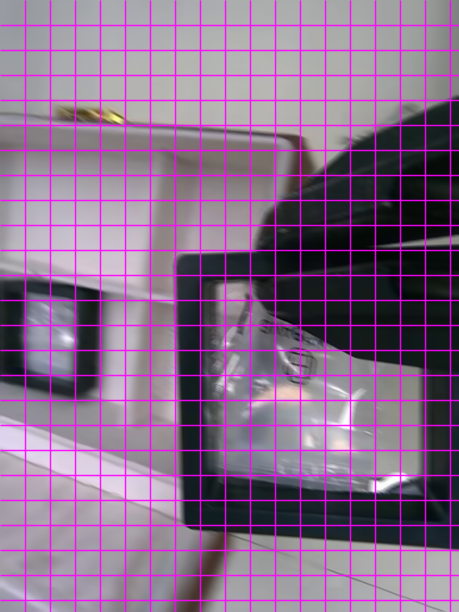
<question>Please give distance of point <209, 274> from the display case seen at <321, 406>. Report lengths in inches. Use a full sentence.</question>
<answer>The straight-line distance between point <209, 274> and the display case seen at <321, 406> is 1.7 inches.</answer>
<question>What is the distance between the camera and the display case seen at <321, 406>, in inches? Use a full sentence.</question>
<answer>As far as I can tell, the display case seen at <321, 406> is 4.0 inches from the camera.</answer>
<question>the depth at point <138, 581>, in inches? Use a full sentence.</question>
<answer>Seen from the camera, point <138, 581> lies at a depth of 6.5 inches.</answer>
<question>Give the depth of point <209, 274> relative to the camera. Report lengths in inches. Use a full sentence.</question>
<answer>Relative to the camera, point <209, 274> sits at a depth of 3.7 inches.</answer>
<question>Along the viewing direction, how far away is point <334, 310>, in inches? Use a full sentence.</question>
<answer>Looking through the camera, point <334, 310> is about 2.5 inches away.</answer>
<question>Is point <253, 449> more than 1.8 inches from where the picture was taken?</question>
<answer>yes</answer>
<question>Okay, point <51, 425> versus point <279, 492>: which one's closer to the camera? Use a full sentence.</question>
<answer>Looking at point <51, 425> and point <279, 492>, what sits nearer the lens is point <279, 492>.</answer>
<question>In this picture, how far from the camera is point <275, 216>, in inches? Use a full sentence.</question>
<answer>In camera coordinates, point <275, 216> has a depth of 3.2 inches.</answer>
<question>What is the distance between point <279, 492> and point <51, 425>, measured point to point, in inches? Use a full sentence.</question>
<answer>Measured point to point, point <279, 492> and point <51, 425> are 6.6 inches apart.</answer>
